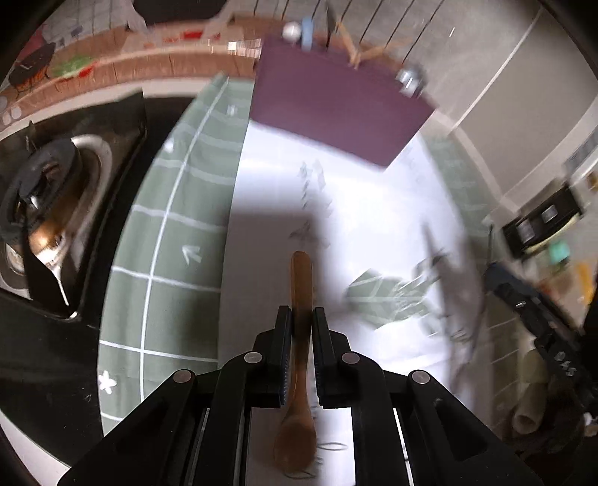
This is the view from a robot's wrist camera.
the brown wooden spoon at (301, 284) distance from lens (centimetres)	13.1
the point at (246, 193) depth beyond the point at (194, 274) (centimetres)	4.2
more remote of the point at (311, 209) and the point at (295, 301)	point at (311, 209)
distance camera to the point at (326, 86) (centimetres)	17.8
the point at (281, 107) distance to camera (centimetres)	20.5
